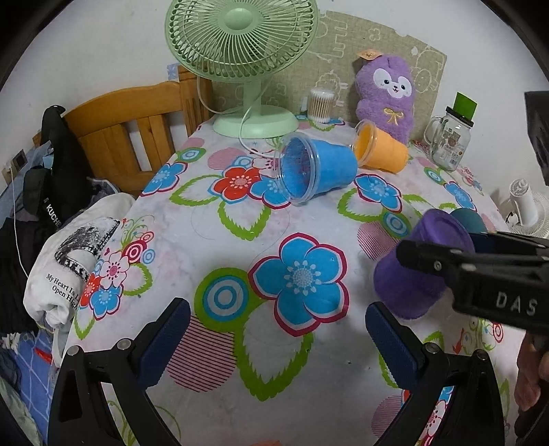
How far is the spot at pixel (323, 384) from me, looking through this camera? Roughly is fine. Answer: 12 cm
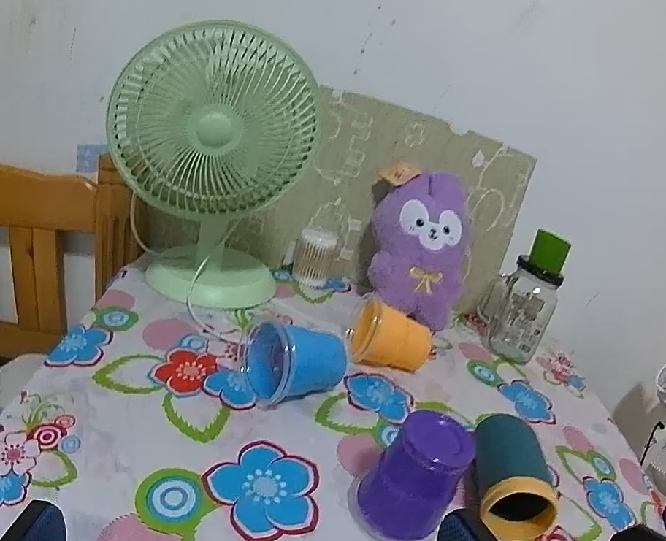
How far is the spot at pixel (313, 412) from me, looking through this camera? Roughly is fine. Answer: 39 cm
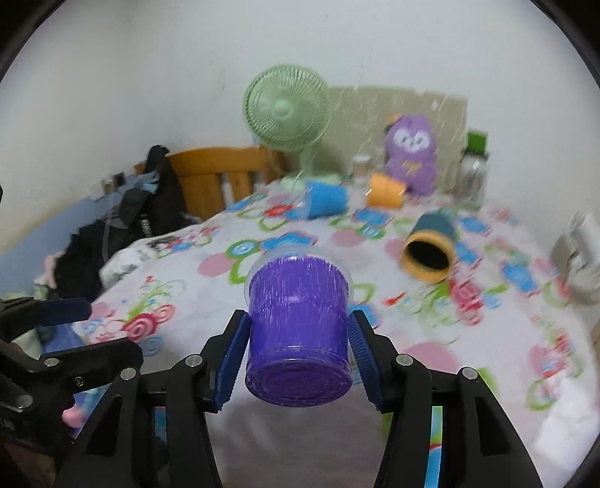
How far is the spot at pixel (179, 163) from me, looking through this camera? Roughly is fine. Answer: 89 cm
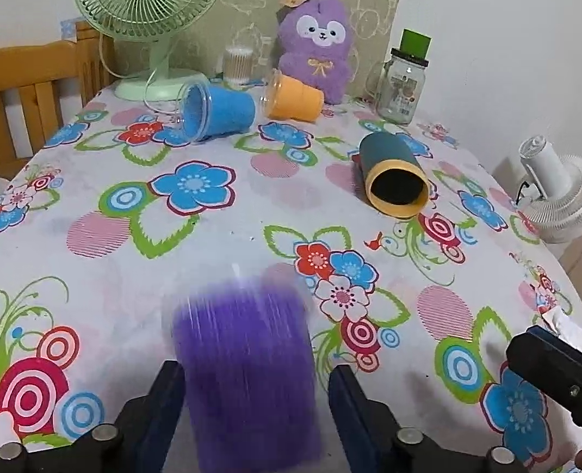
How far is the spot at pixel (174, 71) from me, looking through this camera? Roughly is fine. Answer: 57 cm
